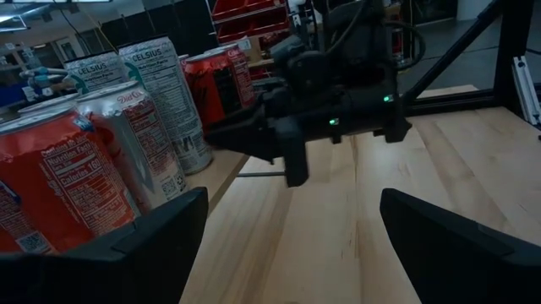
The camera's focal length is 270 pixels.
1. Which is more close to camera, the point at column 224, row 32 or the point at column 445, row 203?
The point at column 445, row 203.
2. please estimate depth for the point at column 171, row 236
75 mm.
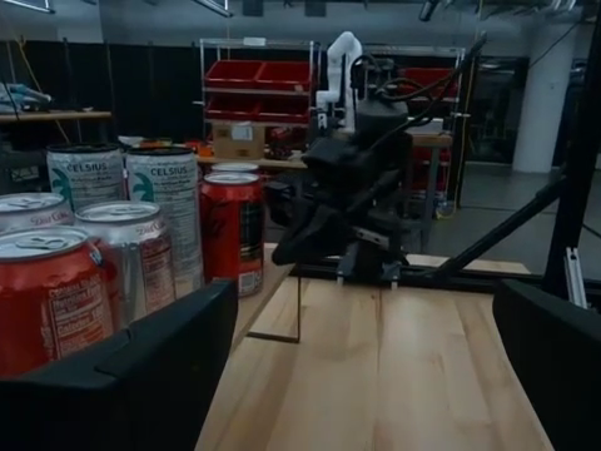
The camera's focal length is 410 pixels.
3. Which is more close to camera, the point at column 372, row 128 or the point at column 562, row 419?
The point at column 562, row 419.
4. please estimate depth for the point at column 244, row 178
413 mm.
